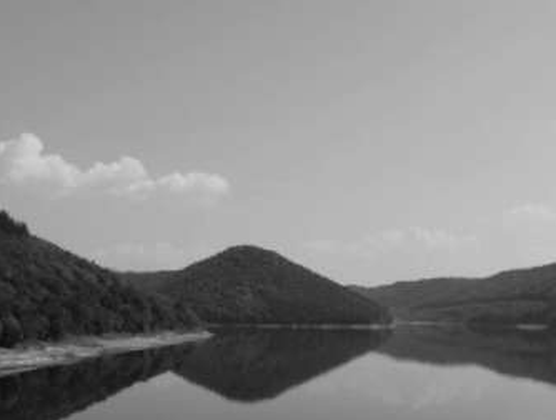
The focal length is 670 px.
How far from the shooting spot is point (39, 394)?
201 feet

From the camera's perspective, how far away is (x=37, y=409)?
173 ft

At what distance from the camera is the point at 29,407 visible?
53341mm

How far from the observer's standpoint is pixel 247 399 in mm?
66208

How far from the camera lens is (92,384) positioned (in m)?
71.2

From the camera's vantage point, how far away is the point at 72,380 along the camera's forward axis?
240 feet

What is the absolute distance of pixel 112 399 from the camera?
200 ft
